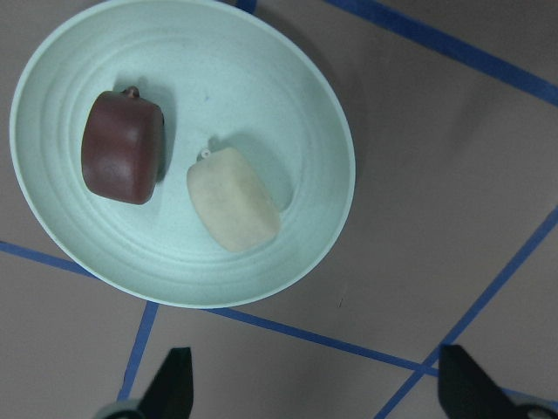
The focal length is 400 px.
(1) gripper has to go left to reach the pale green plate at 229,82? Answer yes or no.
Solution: yes
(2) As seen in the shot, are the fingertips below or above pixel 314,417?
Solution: In the shot, the fingertips are above pixel 314,417.
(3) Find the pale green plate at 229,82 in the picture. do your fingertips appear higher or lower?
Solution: In the picture, the fingertips appear lower than the pale green plate at 229,82.
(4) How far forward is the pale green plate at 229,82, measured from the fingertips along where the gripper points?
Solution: 8.3 cm more.
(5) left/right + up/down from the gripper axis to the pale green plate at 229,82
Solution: Move the gripper 4.2 cm to the left and 12.3 cm up.
